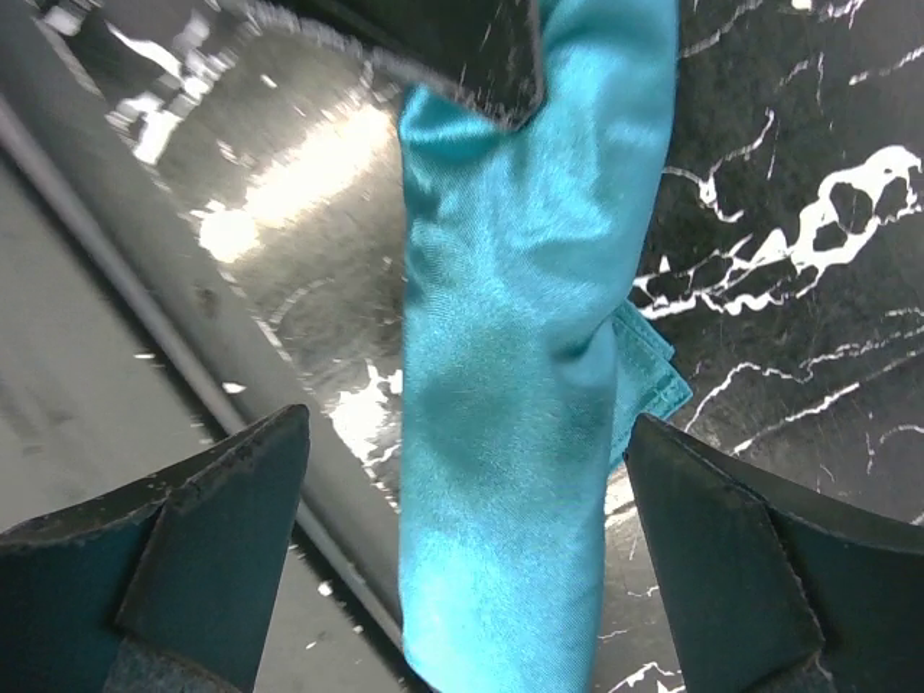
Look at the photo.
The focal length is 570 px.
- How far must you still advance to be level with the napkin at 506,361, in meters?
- 0.012 meters
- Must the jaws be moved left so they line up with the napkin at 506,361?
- No
